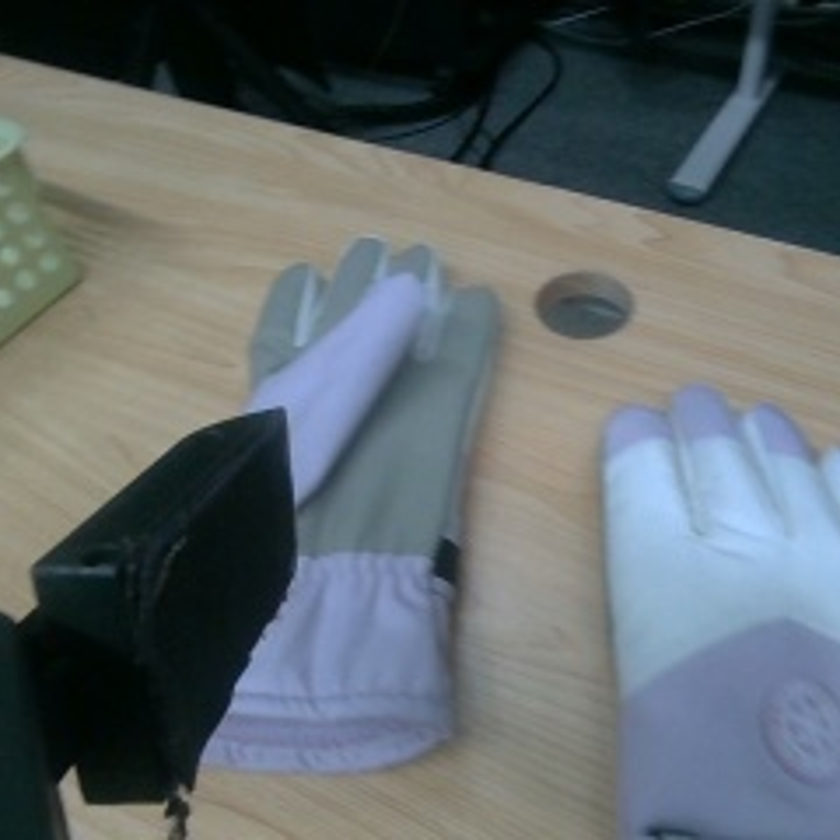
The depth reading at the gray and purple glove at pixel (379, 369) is 30 cm.
